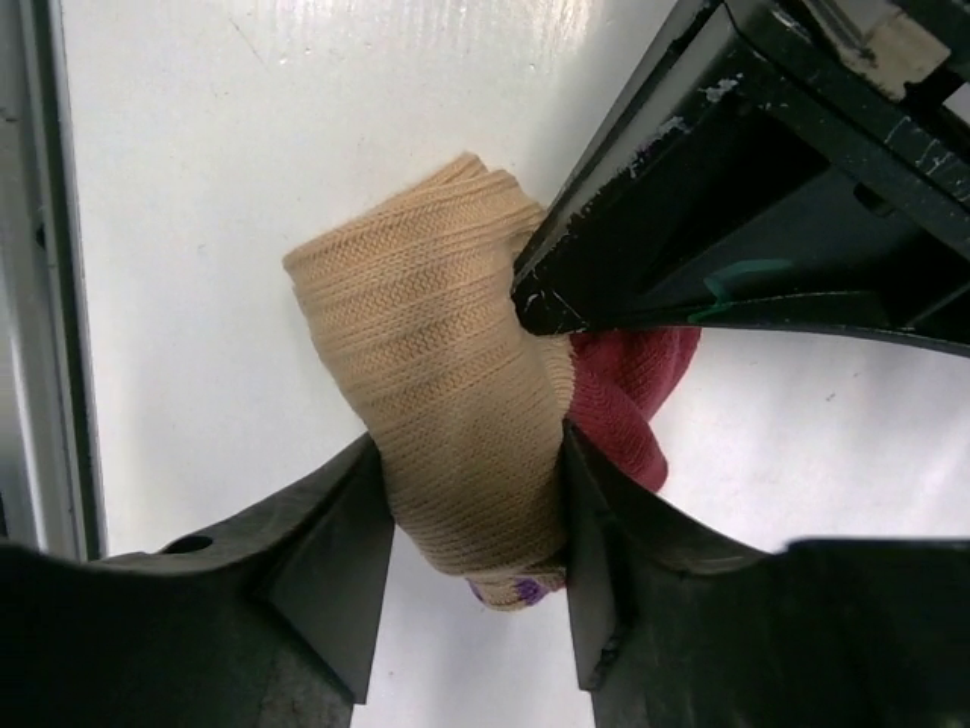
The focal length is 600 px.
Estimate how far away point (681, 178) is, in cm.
10.4
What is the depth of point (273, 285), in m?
0.156
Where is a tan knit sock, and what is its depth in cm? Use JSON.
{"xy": [459, 395], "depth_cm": 13.1}
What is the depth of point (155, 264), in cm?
15.2
